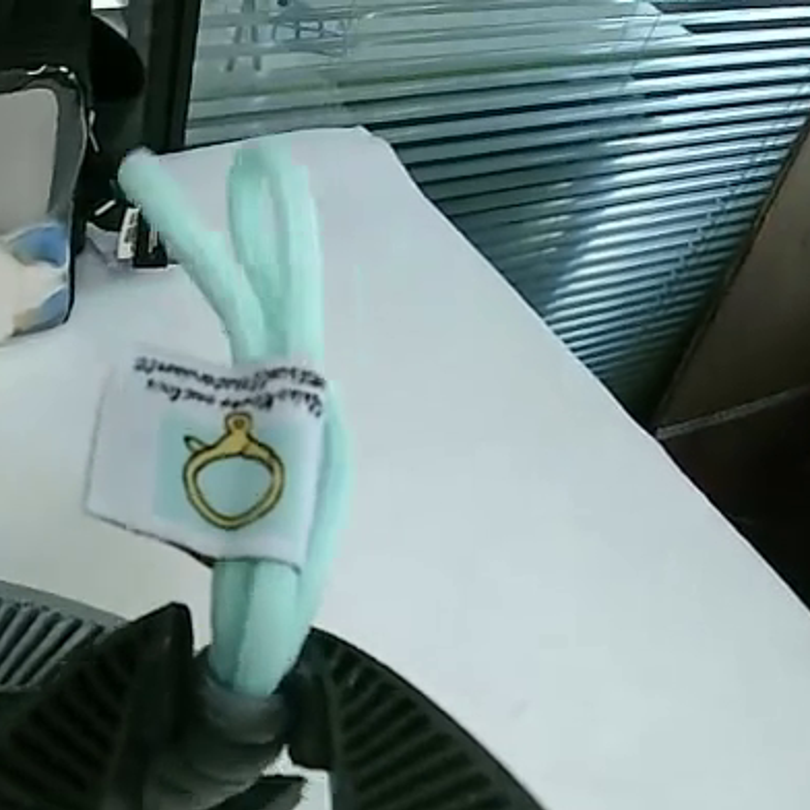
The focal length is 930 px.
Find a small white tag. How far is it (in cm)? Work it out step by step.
Position in the image: (205, 465)
Edge pixels: (196, 553), (214, 366)
Size in the image = √((214 - 196)² + (553 - 366)²) = 188 px
Physical size ≈ 2.4 cm
Distance = focal length × physical size / size in the image = 930 × 2.4 / 188 = 11.9 cm
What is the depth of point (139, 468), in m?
0.115
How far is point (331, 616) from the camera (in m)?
0.457
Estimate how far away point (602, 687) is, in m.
0.463
